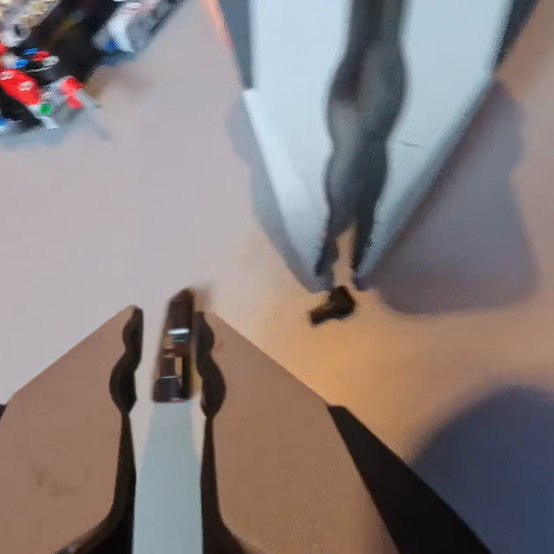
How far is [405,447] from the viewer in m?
0.156

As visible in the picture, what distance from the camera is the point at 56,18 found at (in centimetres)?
24.0

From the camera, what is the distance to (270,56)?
0.478ft

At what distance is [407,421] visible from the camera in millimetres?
160

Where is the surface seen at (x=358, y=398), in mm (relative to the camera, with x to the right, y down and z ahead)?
(25, 43, 164)

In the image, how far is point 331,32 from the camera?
0.145 m

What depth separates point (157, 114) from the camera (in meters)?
0.234

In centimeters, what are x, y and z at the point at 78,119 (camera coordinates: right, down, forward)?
(-10.2, -7.7, 24.0)

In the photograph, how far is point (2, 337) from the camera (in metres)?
0.187

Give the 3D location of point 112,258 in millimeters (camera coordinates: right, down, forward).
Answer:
(-73, -7, 201)

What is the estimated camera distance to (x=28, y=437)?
7.5 cm

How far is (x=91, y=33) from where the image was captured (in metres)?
0.250
